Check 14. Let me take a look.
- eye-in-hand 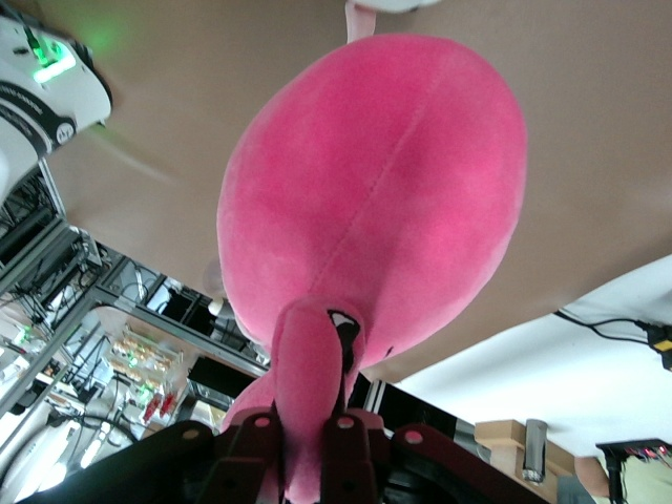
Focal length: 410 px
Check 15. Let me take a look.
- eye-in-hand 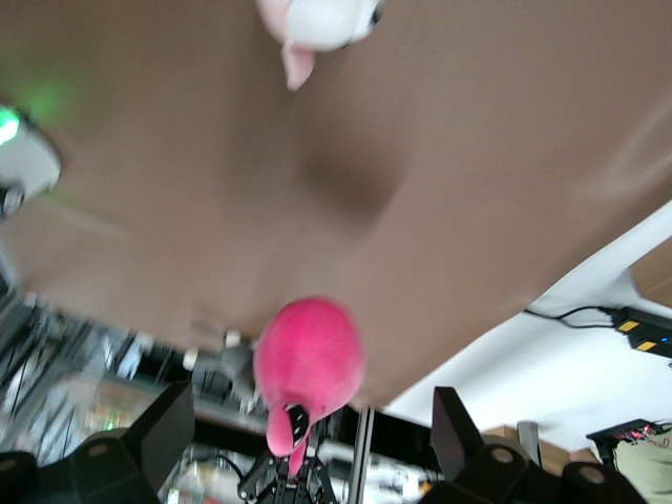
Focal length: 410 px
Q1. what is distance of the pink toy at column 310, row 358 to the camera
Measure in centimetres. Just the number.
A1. 41.2

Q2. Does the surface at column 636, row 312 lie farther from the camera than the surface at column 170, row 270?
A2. no

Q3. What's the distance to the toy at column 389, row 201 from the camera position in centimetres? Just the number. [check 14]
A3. 17.1

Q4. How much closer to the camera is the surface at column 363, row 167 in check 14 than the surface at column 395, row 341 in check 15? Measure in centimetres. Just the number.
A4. 86.0

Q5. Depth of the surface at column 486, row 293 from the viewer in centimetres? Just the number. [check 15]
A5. 82.9

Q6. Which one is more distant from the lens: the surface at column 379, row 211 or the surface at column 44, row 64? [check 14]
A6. surface at column 44, row 64

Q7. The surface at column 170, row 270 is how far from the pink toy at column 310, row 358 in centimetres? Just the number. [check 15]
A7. 66.9

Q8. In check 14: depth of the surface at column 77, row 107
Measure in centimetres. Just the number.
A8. 68.7

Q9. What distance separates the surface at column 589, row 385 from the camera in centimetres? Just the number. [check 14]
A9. 100.5

